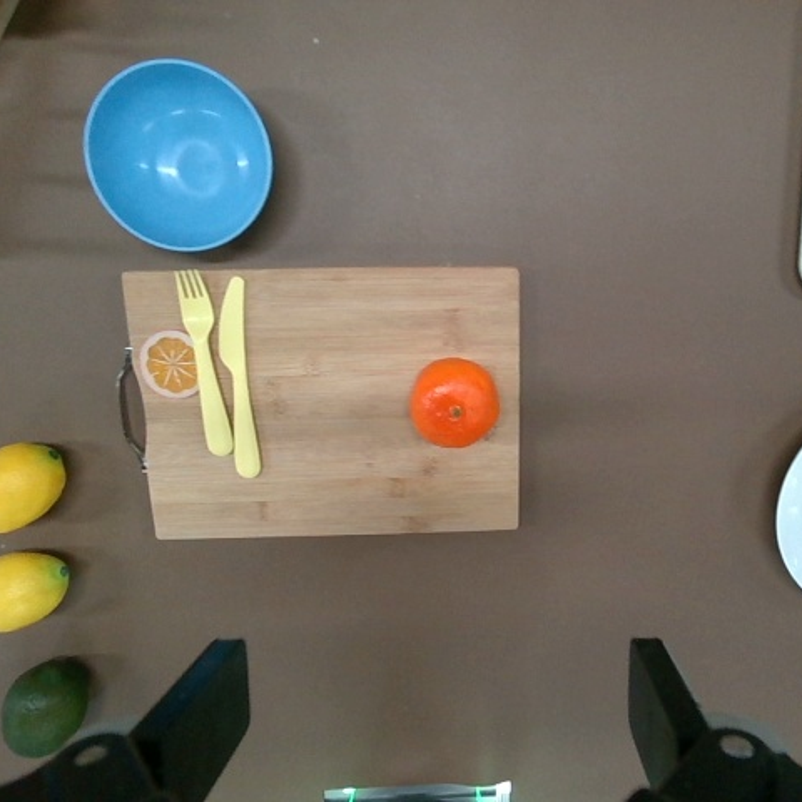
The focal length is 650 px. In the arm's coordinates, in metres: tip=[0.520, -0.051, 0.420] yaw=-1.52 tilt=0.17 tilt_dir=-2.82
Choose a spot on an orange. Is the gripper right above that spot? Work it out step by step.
Orange: pixel (455, 393)
Where the gripper would land: (446, 373)
Error right in the picture ~ 0.006 m
Error up in the picture ~ -0.014 m
Picture right, in the arm's axes = (cos(yaw), sin(yaw)) = (cos(-1.52), sin(-1.52)) = (0.051, -0.999)
Picture up, in the arm's axes = (-sin(yaw), cos(yaw)) = (0.999, 0.051)
Move = error right * picture right + error up * picture up = 0.006 * (0.051, -0.999) + (-0.014) * (0.999, 0.051) = (-0.014, -0.007) m
Goal = tip + move = (0.520, -0.051) + (-0.014, -0.007) = (0.506, -0.058) m
Distance to move = sqrt((-0.014)**2 + (-0.007)**2) = 0.016 m
Lined up (within 0.02 m)? 0.016 < 0.02, so yes
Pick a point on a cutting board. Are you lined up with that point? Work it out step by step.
Cutting board: pixel (340, 338)
Where the gripper would land: (446, 373)
Error right in the picture ~ -0.090 m
Error up in the picture ~ 0.024 m
Picture right, in the arm's axes = (cos(yaw), sin(yaw)) = (cos(-1.52), sin(-1.52)) = (0.051, -0.999)
Picture up, in the arm's axes = (-sin(yaw), cos(yaw)) = (0.999, 0.051)
Move = error right * picture right + error up * picture up = -0.090 * (0.051, -0.999) + 0.024 * (0.999, 0.051) = (0.019, 0.091) m
Goal = tip + move = (0.520, -0.051) + (0.019, 0.091) = (0.539, 0.040) m
Distance to move = sqrt(0.019**2 + 0.091**2) = 0.093 m
Lined up (within 0.02 m)? 0.093 >= 0.02, so no
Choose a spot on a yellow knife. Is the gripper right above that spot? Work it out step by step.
Yellow knife: pixel (233, 313)
Where the gripper would land: (446, 373)
Error right in the picture ~ -0.176 m
Error up in the picture ~ 0.048 m
Picture right, in the arm's axes = (cos(yaw), sin(yaw)) = (cos(-1.52), sin(-1.52)) = (0.051, -0.999)
Picture up, in the arm's axes = (-sin(yaw), cos(yaw)) = (0.999, 0.051)
Move = error right * picture right + error up * picture up = -0.176 * (0.051, -0.999) + 0.048 * (0.999, 0.051) = (0.039, 0.178) m
Goal = tip + move = (0.520, -0.051) + (0.039, 0.178) = (0.559, 0.127) m
Distance to move = sqrt(0.039**2 + 0.178**2) = 0.182 m
Lined up (within 0.02 m)? 0.182 >= 0.02, so no
